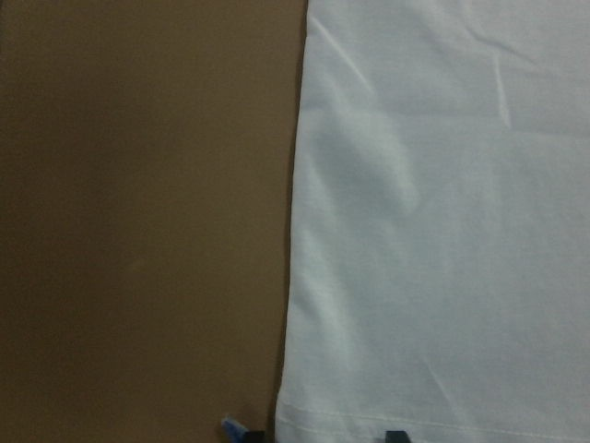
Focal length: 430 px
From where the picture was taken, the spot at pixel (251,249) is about 16.5cm away.
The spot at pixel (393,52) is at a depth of 17.6cm.
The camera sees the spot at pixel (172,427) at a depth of 15.6cm.
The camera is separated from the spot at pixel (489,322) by 16.4cm.
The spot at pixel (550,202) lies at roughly 17.1cm from the camera.
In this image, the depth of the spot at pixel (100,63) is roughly 17.2cm.
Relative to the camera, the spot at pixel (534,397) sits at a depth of 16.1cm.
